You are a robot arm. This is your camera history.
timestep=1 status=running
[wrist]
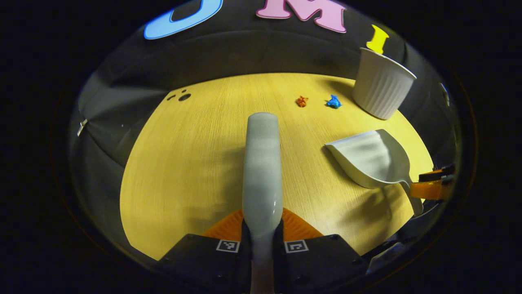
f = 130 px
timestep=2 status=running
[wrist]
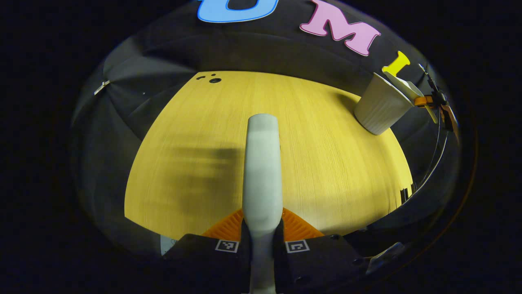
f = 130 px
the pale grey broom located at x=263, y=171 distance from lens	11.7 centimetres
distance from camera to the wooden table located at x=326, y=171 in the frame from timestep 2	28.5 centimetres
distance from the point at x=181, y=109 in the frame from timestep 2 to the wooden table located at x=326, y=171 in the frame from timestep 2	46.6 centimetres
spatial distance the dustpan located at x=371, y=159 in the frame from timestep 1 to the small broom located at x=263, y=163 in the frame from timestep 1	24.5 centimetres
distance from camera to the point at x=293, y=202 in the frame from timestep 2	23.8 centimetres
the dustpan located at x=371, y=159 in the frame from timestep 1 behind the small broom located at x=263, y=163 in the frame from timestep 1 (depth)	8.2 centimetres
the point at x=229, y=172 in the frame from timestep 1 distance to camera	22.7 centimetres
